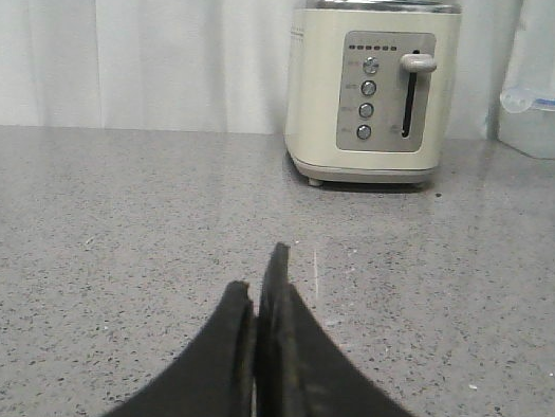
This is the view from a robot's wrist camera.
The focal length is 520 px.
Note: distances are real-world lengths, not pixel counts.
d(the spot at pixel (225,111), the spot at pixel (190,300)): 0.474 m.
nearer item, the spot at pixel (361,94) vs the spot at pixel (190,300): The spot at pixel (190,300).
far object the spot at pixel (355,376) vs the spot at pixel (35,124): The spot at pixel (35,124).
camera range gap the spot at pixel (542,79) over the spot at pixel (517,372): 0.498 m.
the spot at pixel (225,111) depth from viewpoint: 0.749 m.
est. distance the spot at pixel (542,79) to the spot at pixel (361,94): 0.424 m.
